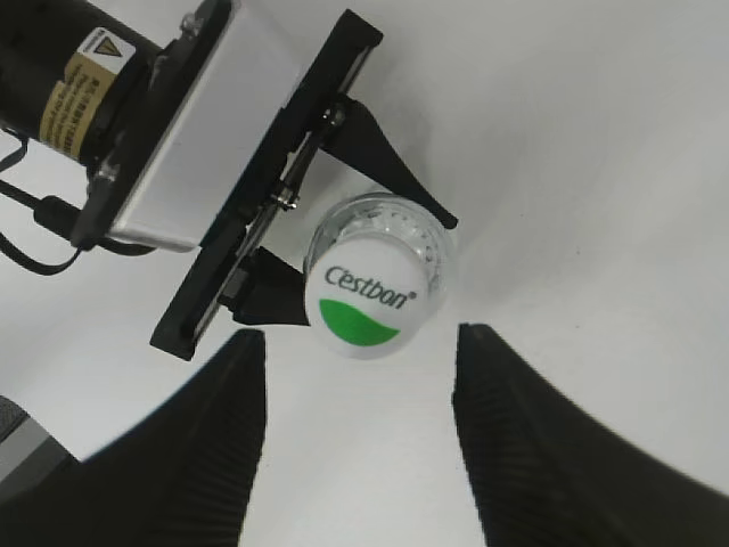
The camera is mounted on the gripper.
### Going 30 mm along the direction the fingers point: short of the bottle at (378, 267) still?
No

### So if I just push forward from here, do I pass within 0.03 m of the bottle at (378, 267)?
Yes

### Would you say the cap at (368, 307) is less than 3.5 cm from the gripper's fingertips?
Yes

